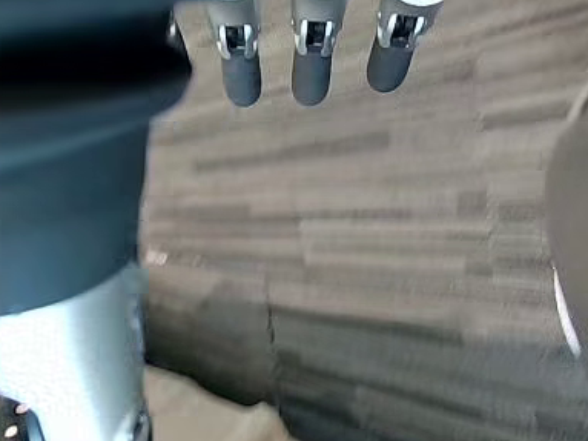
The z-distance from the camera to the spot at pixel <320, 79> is 174 millimeters.
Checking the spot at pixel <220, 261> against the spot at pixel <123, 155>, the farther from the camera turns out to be the spot at pixel <220, 261>.
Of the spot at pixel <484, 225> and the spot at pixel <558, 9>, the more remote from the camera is the spot at pixel <484, 225>.
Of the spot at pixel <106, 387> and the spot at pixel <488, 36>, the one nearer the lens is the spot at pixel <106, 387>.
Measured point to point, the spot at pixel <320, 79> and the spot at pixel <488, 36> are 525 millimeters apart.
